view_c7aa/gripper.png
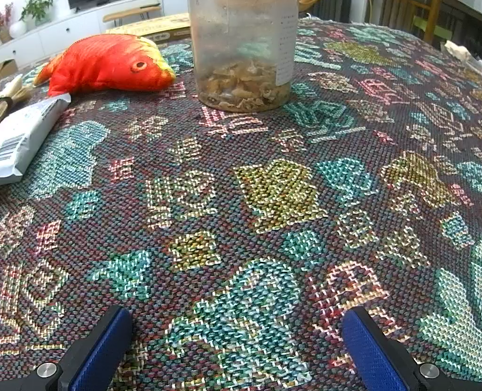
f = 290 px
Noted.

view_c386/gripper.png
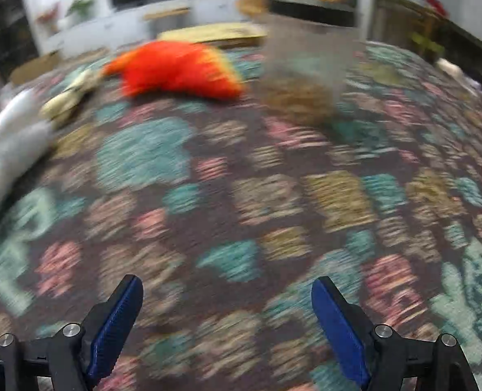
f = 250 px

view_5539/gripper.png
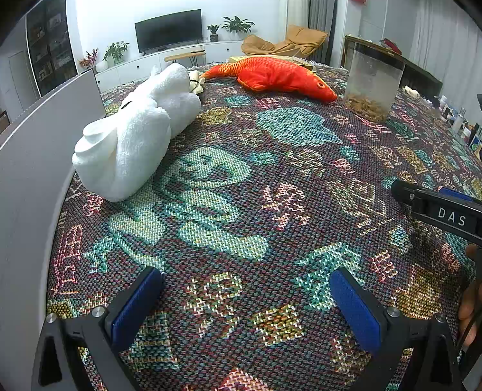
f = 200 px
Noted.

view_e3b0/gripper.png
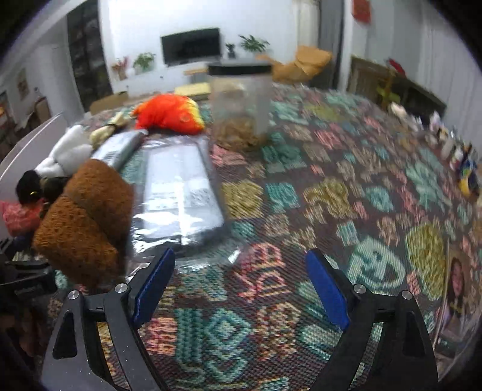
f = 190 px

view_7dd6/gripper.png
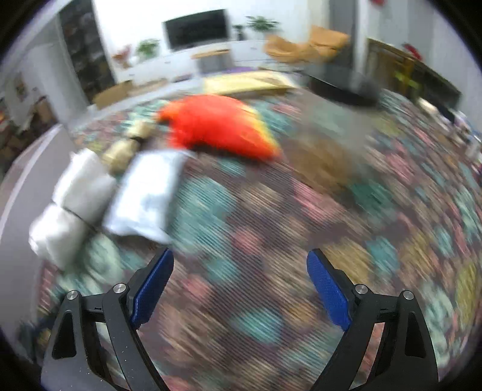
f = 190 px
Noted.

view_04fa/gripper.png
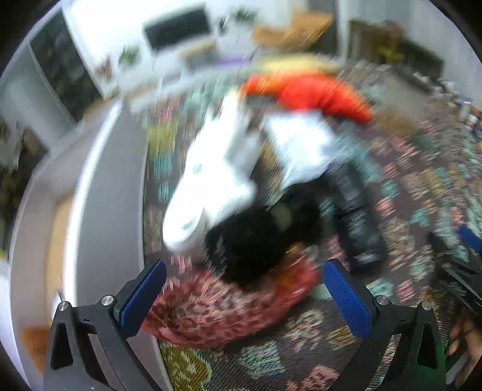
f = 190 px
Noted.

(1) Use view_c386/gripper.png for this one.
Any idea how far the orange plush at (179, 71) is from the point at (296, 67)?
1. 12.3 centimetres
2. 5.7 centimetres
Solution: 1.
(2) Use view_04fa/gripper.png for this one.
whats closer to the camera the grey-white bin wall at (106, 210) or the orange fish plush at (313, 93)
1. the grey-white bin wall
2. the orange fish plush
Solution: 1.
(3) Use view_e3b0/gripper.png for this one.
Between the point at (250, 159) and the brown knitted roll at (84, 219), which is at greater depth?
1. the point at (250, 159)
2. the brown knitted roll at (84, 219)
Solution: 1.
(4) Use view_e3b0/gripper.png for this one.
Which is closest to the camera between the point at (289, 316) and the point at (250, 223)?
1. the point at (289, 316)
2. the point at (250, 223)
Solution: 1.
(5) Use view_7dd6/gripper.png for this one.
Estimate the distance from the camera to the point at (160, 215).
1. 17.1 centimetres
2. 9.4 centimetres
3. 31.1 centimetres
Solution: 1.
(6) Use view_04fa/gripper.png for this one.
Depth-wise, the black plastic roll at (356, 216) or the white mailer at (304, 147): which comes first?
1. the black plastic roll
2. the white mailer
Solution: 1.
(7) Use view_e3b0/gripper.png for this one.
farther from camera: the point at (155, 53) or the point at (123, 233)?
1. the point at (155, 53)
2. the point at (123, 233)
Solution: 1.
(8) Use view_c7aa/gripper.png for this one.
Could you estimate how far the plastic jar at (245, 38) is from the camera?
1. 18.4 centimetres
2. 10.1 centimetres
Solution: 1.
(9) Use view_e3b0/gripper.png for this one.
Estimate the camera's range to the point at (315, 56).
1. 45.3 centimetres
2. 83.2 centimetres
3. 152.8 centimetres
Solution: 3.
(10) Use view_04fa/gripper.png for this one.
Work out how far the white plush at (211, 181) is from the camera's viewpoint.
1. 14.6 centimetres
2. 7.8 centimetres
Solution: 1.
